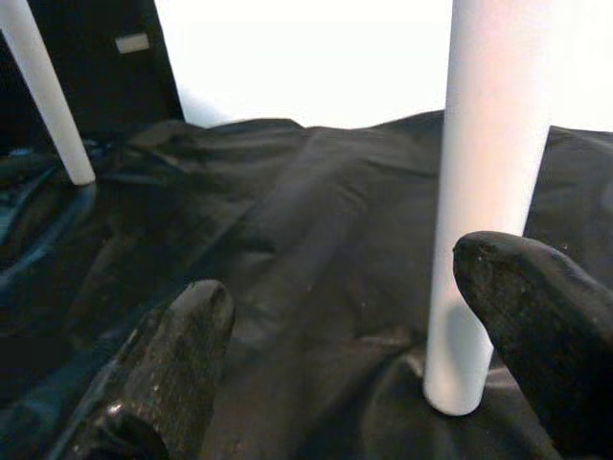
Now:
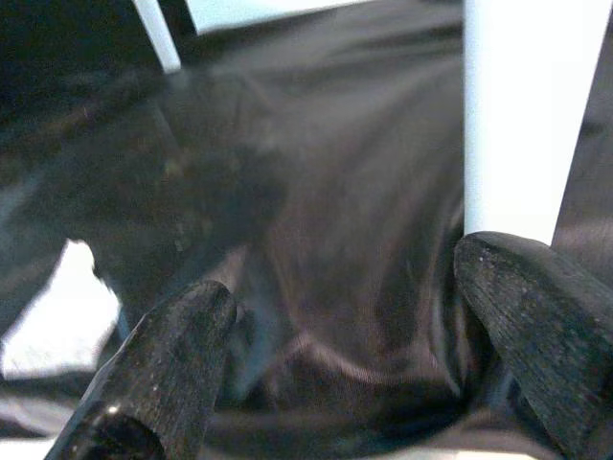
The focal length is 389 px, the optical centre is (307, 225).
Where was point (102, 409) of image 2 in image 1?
on the gripper
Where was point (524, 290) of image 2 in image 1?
on the gripper
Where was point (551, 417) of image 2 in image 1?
on the gripper
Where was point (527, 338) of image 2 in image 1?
on the gripper
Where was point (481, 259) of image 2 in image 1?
on the gripper
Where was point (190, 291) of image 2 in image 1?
on the gripper
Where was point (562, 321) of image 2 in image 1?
on the gripper
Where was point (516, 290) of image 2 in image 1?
on the gripper
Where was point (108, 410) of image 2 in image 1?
on the gripper
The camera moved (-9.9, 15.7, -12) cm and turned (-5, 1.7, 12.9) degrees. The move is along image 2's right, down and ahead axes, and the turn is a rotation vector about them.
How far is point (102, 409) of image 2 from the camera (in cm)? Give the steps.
Match in image 1: it moves with the camera, so can't triangulate
Depth ≈ 5.8 cm
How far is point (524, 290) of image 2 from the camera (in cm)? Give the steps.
Match in image 1: it moves with the camera, so can't triangulate
Depth ≈ 7.5 cm
